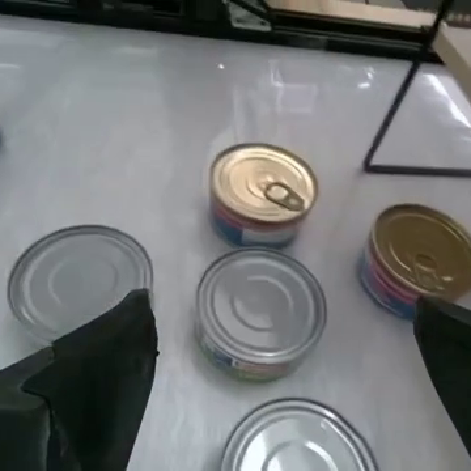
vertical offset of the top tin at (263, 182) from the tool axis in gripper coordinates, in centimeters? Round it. 2 down
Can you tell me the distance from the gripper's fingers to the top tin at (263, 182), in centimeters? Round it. 23
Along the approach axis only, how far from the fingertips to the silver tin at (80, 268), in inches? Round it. 6
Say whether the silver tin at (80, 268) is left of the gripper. Yes.
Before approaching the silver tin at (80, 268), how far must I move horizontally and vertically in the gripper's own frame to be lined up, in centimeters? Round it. 12 to the left, then 6 down
